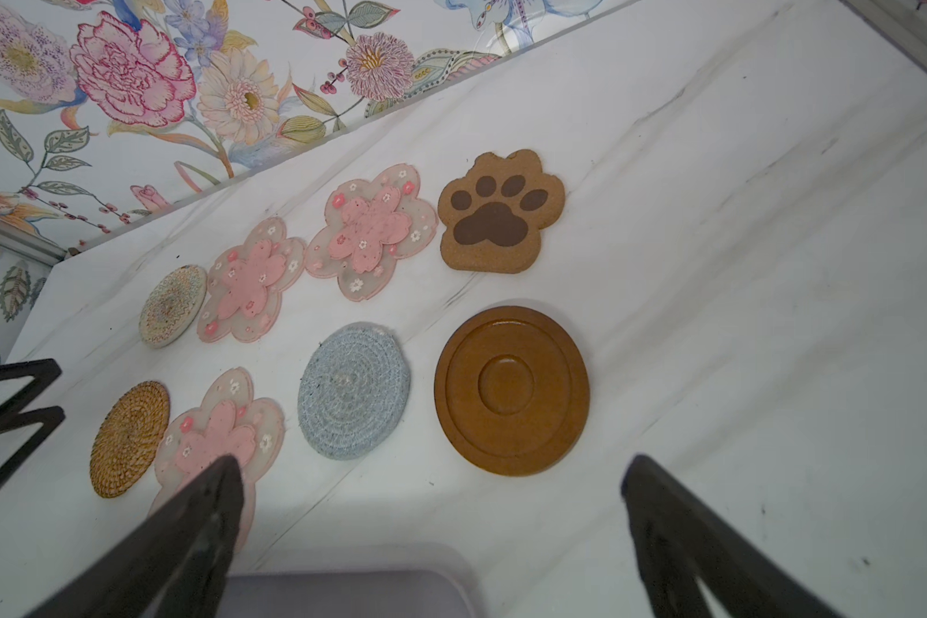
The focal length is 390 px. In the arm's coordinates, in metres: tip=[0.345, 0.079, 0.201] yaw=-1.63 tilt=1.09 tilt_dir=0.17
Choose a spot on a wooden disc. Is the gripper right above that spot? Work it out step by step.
Wooden disc: pixel (510, 372)
Going straight down, the gripper lands at: (547, 506)
Gap right in the picture: about -0.013 m
Gap up in the picture: about 0.077 m
Picture right, in the arm's axes = (cos(yaw), sin(yaw)) = (cos(-1.63), sin(-1.63)) = (-0.059, -0.998)
Picture up, in the arm's axes = (-sin(yaw), cos(yaw)) = (0.998, -0.059)
Move = gap right * picture right + gap up * picture up = -0.013 * (-0.059, -0.998) + 0.077 * (0.998, -0.059) = (0.078, 0.008) m
Target = tip + move = (0.345, 0.079) + (0.078, 0.008) = (0.423, 0.087) m
Length of the move = sqrt(0.078^2 + 0.008^2) = 0.078 m
Lined up (within 0.02 m)? 0.078 >= 0.02, so no
